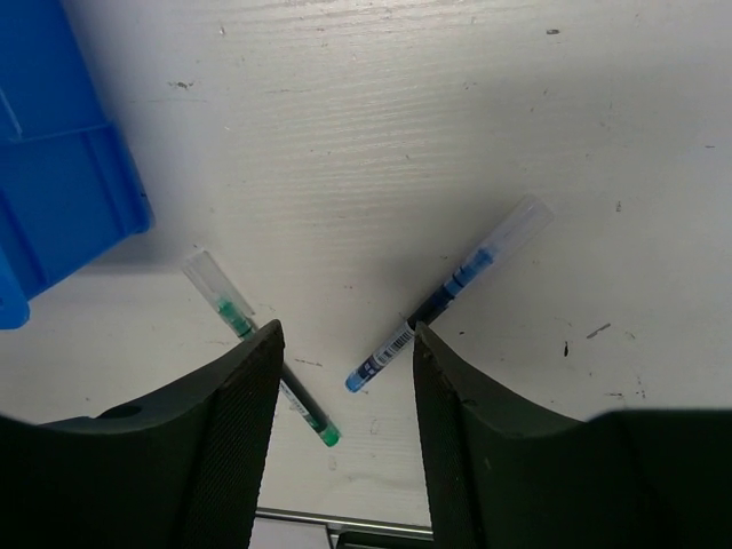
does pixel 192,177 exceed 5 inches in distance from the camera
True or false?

true

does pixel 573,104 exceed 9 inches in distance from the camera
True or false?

false

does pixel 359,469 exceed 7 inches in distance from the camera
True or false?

true

